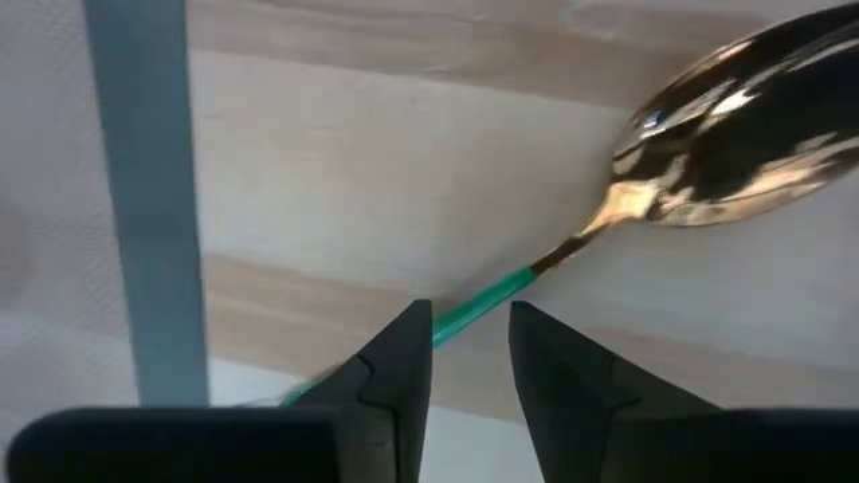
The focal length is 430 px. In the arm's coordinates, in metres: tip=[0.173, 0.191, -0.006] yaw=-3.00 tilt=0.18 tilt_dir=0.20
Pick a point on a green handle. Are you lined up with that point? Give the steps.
Green handle: at (458, 319)
Spot straight below the gripper: (475, 311)
Gap right in the picture ≈ -0.003 m
Gap up in the picture ≈ -0.003 m
Picture right, in the arm's axes = (cos(yaw), sin(yaw)) = (cos(-3.00), sin(-3.00)) = (-0.990, -0.141)
Picture up, in the arm's axes = (-sin(yaw), cos(yaw)) = (0.141, -0.990)
Move = gap right × picture right + gap up × picture up = -0.003 × (-0.990, -0.141) + (-0.003) × (0.141, -0.990) = (0.003, 0.003) m
New position = tip + move = (0.173, 0.191) + (0.003, 0.003) = (0.176, 0.194) m
Length of the move = √(0.003² + 0.003²) = 0.004 m
Lined up (within 0.02 m)? 0.004 < 0.02, so yes
